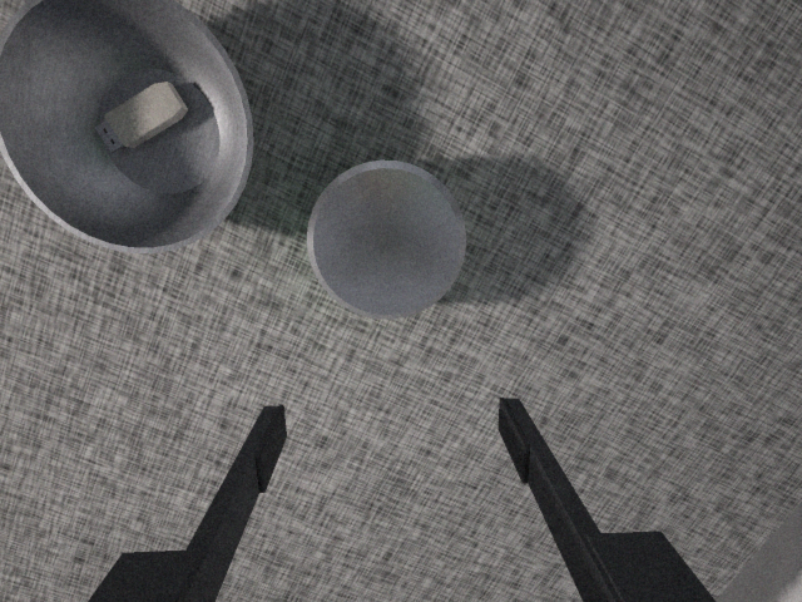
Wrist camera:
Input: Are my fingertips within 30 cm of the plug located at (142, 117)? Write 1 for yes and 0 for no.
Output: 1
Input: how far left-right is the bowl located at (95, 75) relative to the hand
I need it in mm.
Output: left by 151 mm
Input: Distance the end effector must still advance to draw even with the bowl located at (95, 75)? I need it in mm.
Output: 129 mm
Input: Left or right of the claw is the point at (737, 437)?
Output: right
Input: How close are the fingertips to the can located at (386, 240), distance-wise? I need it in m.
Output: 0.112 m
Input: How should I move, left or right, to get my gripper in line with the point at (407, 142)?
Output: right
